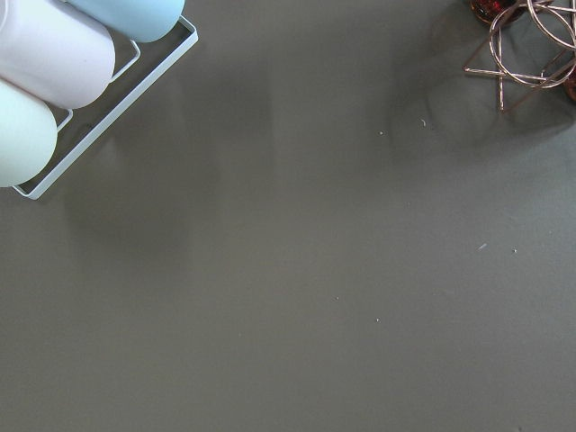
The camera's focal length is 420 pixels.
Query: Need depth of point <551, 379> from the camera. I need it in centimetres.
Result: Its depth is about 39 centimetres.
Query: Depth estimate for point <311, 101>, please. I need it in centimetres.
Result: About 42 centimetres.
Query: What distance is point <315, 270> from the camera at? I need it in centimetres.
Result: 40 centimetres from the camera.
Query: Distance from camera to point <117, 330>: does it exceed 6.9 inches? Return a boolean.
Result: true
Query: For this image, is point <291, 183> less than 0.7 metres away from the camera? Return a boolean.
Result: true
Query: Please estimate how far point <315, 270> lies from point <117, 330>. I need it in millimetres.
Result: That's roughly 187 millimetres.
